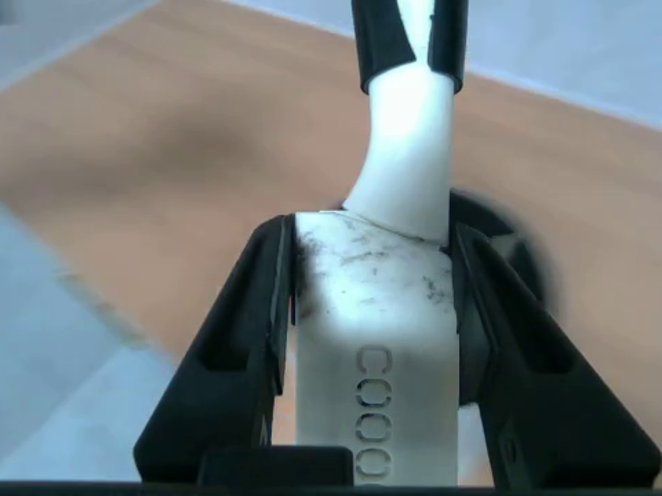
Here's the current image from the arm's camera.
How far into the scene is the spot at <404, 236>, counting from the camera?
1) 4.8 centimeters 2) 7.7 centimeters 3) 12.6 centimeters
Answer: 3)
Where along the depth axis is the spot at <224, 229>, counting from the camera?
1) 28.1 centimeters 2) 14.6 centimeters 3) 54.2 centimeters 4) 104.6 centimeters
Answer: 3)
Where along the depth axis is the knife at pixel <378, 360>, counting from the camera?
1) 18.3 centimeters 2) 11.8 centimeters
Answer: 2)
Compare the depth of the spot at <404, 352> and the spot at <122, 218>; which is closer to the camera?
1) the spot at <122, 218> 2) the spot at <404, 352>
Answer: 2)
